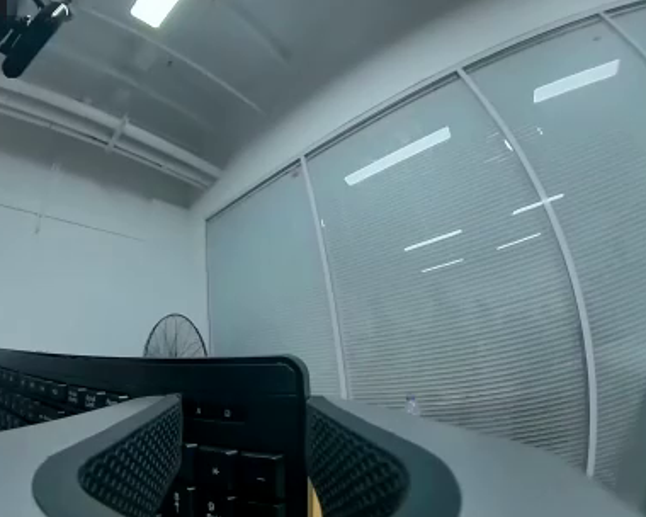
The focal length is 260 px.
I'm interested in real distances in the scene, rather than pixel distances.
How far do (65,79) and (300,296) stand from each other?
2.64 metres

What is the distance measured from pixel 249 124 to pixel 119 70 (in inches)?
45.54

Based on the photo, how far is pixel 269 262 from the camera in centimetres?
165.5

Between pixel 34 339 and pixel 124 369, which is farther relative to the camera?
pixel 34 339

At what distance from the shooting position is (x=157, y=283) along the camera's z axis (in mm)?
1698

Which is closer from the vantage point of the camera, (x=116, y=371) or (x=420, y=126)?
(x=116, y=371)

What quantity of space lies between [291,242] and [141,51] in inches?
80.33

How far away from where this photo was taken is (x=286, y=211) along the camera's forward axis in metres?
1.67

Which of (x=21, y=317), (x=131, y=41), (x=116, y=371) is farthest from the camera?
(x=131, y=41)

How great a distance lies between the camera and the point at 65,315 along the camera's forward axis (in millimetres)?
1033

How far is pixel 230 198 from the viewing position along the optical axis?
77.67 inches

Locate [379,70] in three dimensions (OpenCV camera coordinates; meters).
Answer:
(0.426, -1.196, 1.507)

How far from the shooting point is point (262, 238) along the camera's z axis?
5.682 feet

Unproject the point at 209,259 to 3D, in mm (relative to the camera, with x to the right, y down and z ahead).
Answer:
(-922, 3, 1966)

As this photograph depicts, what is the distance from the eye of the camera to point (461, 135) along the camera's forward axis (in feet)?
4.00

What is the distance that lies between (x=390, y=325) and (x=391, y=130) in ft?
3.44

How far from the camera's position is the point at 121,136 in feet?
4.47

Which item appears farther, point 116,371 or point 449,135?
point 449,135

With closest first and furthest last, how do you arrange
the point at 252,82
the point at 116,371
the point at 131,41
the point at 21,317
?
the point at 116,371, the point at 21,317, the point at 131,41, the point at 252,82

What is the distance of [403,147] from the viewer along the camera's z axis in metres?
1.36

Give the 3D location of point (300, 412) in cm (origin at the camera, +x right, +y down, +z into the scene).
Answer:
(-0.6, 6.0, 9.1)

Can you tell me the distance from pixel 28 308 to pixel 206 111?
2280 millimetres

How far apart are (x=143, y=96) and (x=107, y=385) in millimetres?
2667
